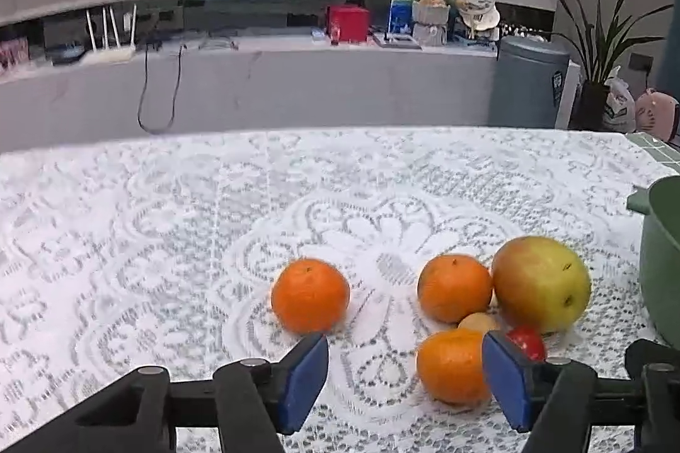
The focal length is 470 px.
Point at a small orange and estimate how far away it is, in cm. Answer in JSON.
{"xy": [308, 291], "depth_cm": 26.3}
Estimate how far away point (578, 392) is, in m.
0.088
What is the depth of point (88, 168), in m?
0.432
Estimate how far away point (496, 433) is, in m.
0.229
